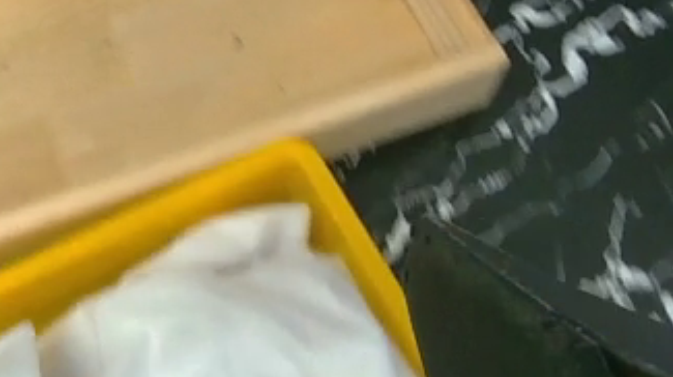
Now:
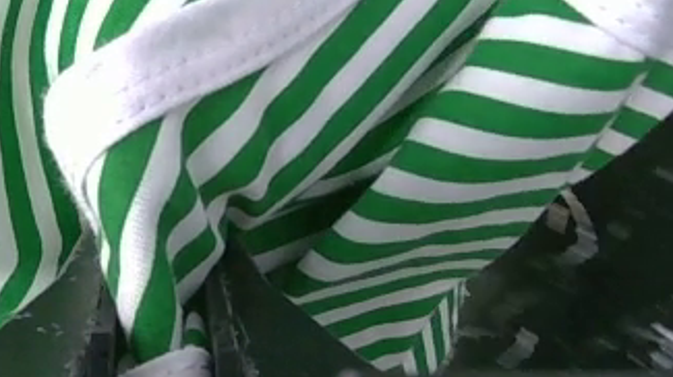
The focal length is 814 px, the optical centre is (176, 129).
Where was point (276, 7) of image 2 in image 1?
out of view
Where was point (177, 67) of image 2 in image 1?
out of view
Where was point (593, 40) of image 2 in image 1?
out of view
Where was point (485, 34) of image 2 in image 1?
out of view
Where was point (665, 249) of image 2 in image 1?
out of view
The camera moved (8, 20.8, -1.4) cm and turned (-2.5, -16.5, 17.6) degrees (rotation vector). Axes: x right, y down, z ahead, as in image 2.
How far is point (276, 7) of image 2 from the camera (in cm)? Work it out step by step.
Same point in image 1: out of view, so can't triangulate
Estimated depth ≈ 11.4 cm
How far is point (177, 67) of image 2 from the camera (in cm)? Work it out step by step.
Same point in image 1: out of view, so can't triangulate
Estimated depth ≈ 10.8 cm
